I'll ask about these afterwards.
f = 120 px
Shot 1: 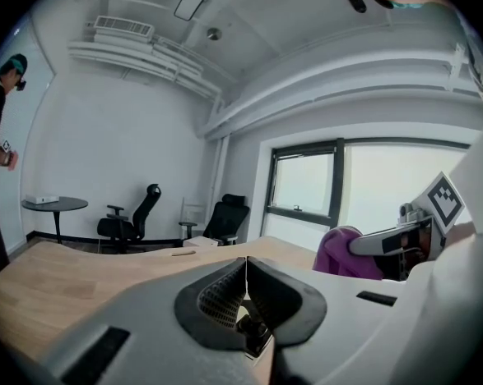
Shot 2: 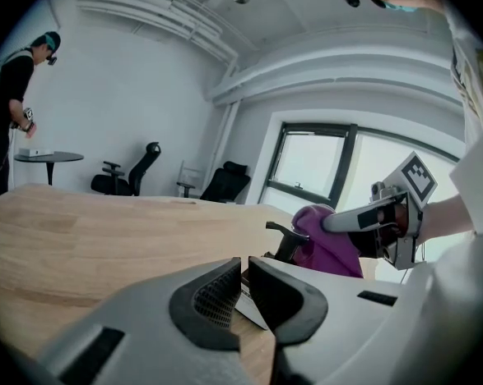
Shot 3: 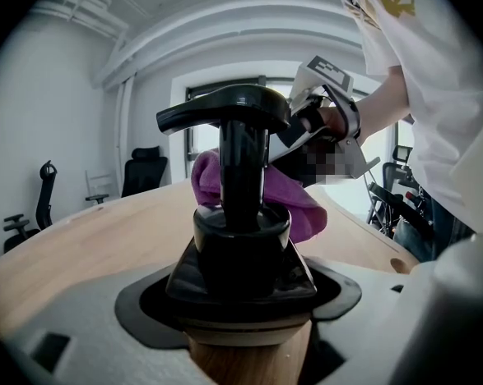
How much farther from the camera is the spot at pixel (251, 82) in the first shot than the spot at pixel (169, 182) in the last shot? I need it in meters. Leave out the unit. 0.35
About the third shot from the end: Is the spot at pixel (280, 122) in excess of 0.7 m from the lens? Yes
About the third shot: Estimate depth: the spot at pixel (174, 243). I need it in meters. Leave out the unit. 0.16
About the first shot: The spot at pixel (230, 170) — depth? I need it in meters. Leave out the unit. 2.03
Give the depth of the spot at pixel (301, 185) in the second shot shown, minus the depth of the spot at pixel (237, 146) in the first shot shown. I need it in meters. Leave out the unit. -0.54
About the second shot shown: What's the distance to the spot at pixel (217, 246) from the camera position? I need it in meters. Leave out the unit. 0.27
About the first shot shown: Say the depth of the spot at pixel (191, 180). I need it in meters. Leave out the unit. 2.10
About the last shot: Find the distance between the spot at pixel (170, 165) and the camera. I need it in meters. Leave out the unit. 1.23
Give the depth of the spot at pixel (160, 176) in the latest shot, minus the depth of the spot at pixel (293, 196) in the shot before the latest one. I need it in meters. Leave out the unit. -0.34
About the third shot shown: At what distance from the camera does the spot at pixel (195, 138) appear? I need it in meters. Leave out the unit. 1.45
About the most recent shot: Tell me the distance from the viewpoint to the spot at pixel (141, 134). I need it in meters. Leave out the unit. 1.23
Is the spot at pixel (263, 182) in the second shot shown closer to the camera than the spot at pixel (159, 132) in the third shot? No
